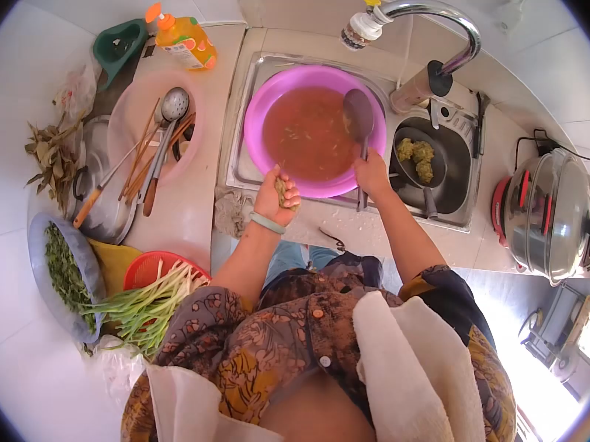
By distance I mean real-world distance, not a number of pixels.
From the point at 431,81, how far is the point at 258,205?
400mm

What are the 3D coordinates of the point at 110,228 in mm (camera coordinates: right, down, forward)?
(-566, 26, 528)

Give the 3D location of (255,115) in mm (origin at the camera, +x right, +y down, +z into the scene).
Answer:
(-96, -261, 514)

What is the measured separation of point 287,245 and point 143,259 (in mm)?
543

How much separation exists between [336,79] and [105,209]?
0.76 metres

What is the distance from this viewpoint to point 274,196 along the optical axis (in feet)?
1.37

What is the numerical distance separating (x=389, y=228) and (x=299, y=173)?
298 mm

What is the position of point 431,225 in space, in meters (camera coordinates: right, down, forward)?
(0.377, 0.014, 0.542)

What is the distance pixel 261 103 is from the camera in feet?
1.66

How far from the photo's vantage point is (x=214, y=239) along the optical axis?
0.56 metres

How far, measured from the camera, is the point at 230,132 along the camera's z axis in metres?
0.52

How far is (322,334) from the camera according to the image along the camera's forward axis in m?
0.21

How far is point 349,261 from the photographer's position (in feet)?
1.67

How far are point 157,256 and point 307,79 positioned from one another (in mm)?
633

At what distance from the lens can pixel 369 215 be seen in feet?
1.81

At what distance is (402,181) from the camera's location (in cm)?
63.6

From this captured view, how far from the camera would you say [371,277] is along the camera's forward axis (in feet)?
1.38
